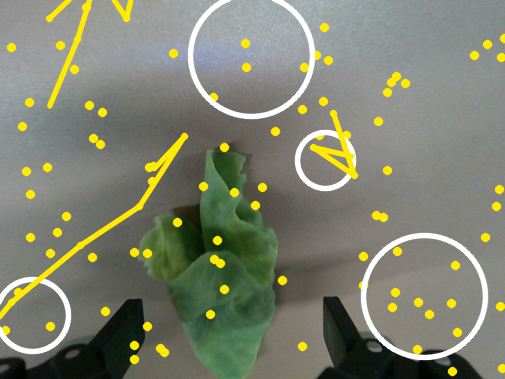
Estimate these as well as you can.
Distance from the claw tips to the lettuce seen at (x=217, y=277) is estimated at four centimetres.
